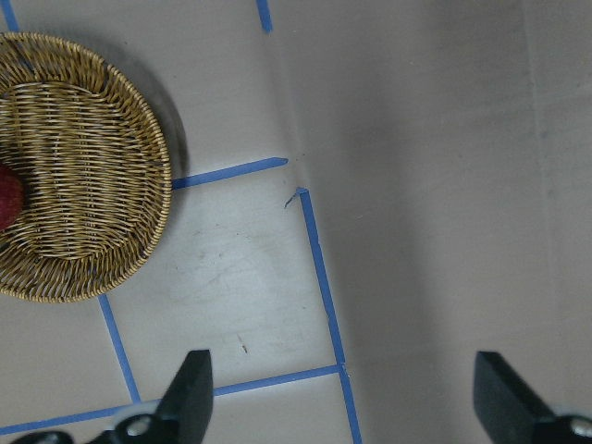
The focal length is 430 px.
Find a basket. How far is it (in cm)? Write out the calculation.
Position in the image: (83, 166)
Edges: (86, 48), (86, 299)
Apparent size = 299 − 48 = 251 px
Physical size ≈ 22.9 cm
Distance from the camera = focal length × physical size ÷ apparent size = 430 × 22.9 ÷ 251 = 39.2 cm
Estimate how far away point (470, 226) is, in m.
0.435
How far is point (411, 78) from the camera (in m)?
0.406
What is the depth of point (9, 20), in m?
0.395
